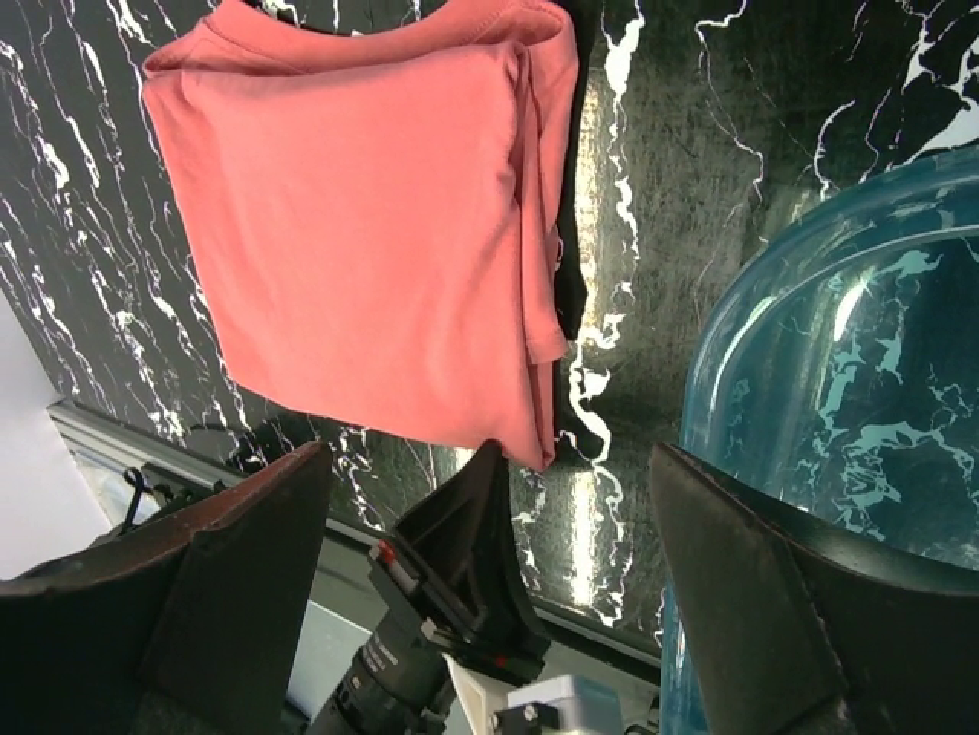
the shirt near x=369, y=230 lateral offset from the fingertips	0.063 m left
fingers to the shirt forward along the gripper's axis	0.176 m
